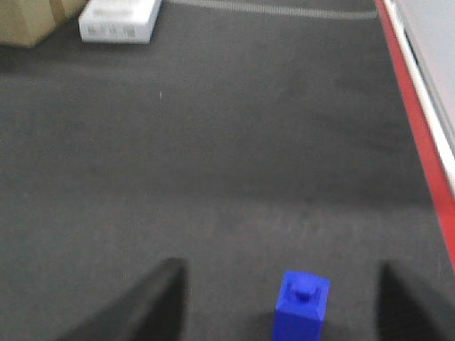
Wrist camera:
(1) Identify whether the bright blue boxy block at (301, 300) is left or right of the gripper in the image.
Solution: right
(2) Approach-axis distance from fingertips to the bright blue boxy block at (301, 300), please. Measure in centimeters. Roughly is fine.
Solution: 24
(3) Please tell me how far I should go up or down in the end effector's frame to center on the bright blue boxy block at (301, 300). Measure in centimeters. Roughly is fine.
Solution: down 18
